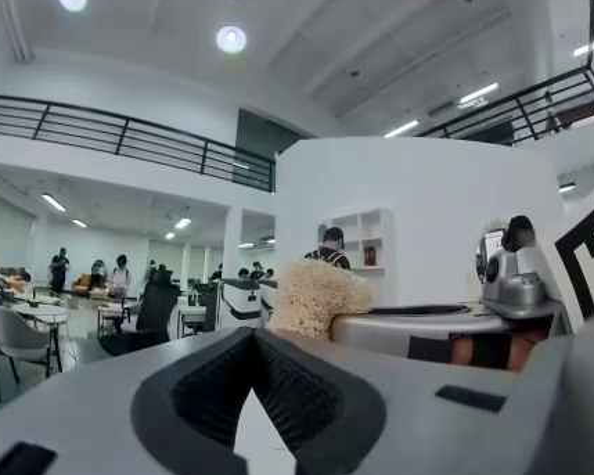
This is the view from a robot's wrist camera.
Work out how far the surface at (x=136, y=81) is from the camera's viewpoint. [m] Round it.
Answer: about 2.5 metres
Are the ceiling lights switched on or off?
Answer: The ceiling lights are switched on.
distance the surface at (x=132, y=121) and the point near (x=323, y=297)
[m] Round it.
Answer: about 4.1 metres
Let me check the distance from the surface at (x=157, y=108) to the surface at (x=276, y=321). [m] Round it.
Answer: about 4.3 metres
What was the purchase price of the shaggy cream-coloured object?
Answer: The price cannot be determined.
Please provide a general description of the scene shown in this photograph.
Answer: The photograph shows a spacious, white-walled interior with a high ceiling and an upper level bordered by dark railings. Several people are in the background among tables and chairs, while grey equipment and a shaggy cream-coloured object occupy the nearer part of the view. A white shelving unit stands against the wall near a person in a dark cap.
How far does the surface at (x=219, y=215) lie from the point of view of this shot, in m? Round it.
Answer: about 4.0 metres
